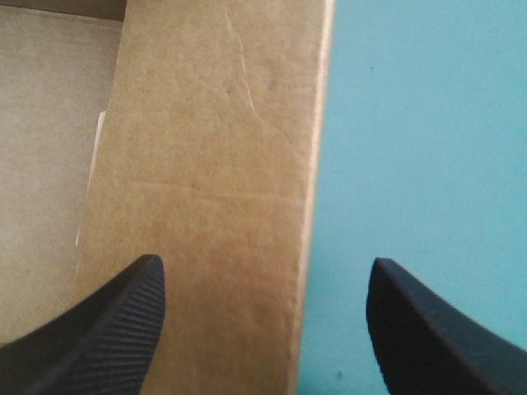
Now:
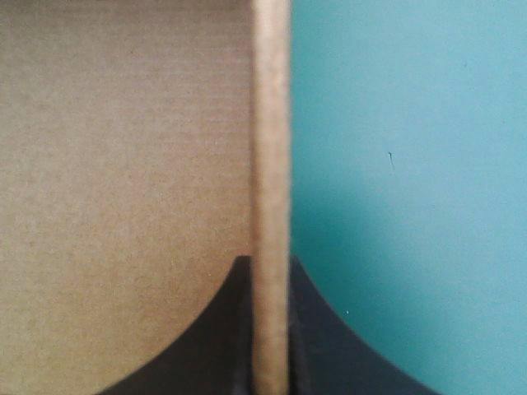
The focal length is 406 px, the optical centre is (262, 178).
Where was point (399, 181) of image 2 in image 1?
[378, 108]
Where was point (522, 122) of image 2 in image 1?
[517, 57]
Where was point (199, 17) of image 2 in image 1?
out of view
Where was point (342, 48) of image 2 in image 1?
out of view
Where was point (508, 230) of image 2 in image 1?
[489, 180]
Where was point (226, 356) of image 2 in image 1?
on the gripper
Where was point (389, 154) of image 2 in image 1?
[369, 71]
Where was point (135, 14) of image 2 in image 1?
out of view
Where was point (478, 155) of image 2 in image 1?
[469, 88]
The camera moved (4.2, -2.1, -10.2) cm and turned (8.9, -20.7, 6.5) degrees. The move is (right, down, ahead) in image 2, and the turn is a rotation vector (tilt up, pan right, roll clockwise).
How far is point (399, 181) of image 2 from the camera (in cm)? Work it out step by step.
Same point in image 1: (378, 108)
Lens distortion: small
Without the rotation = (378, 108) rotated by (-8.9, 20.7, -6.5) degrees = (552, 141)
Shift in x = 552 − 399 = 153 px
Pixels from centre = 552 − 262 = 290 px
Depth = (focal length × move right − pixels from centre × move ahead) / shift = (406 × 4.2 − 290 × (-10.2)) / 153 = (1705.2 − (-2958)) / 153 = 4663.2 / 153 = 30.5 cm
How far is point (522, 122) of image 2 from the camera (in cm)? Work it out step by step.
Same point in image 1: (517, 57)
Lens distortion: small
Without the rotation = (517, 57) rotated by (-8.9, 20.7, -6.5) degrees = (753, 45)
Shift in x = 753 − 522 = 231 px
Pixels from centre = 753 − 262 = 491 px
Depth = (focal length × move right − pixels from centre × move ahead) / shift = (406 × 4.2 − 491 × (-10.2)) / 231 = (1705.2 − (-5008.2)) / 231 = 6713.4 / 231 = 29.1 cm
